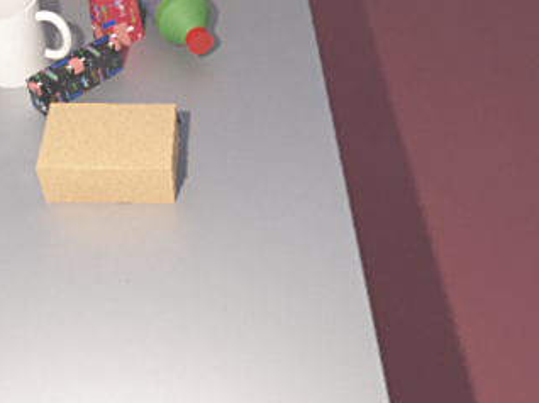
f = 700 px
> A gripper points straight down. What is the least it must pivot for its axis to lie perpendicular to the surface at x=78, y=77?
Approximately 89°
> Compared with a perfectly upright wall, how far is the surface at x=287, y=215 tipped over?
Approximately 90°
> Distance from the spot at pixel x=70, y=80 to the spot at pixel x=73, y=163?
Approximately 6.0 in
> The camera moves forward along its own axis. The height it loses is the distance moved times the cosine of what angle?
Approximately 40°
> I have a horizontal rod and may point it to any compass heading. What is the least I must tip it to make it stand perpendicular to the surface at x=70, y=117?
Approximately 90°
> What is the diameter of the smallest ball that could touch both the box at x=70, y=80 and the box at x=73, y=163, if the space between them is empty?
Approximately 1.6 in
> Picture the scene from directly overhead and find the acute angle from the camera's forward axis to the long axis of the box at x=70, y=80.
Approximately 39°
